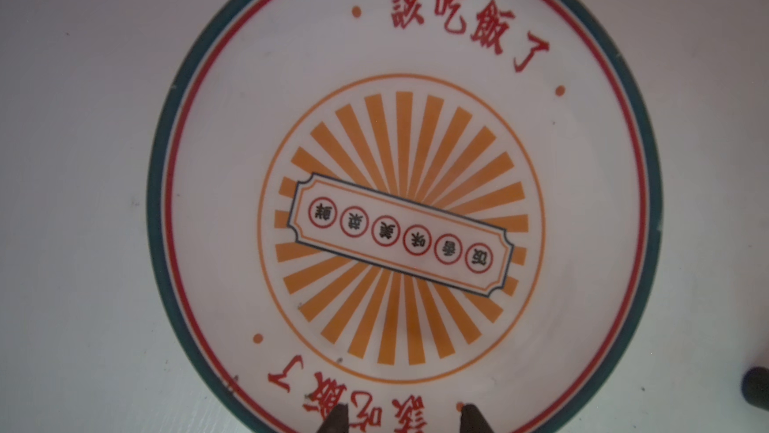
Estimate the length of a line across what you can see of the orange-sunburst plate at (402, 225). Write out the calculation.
True size ≈ 18.1 cm
Edge pixels: (149, 238), (659, 238)
Size in the image = 659 - 149 = 510 px
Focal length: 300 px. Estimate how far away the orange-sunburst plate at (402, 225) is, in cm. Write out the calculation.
Depth = focal length × true size / size in the image = 300 × 18.1 / 510 = 10.6 cm
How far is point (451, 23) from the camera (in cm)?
11.2
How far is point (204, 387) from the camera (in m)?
0.123
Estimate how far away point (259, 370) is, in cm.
11.2
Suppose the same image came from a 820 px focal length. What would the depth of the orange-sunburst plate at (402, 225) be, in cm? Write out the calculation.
Depth = focal length × true size / size in the image = 820 × 18.1 / 510 = 29.1 cm
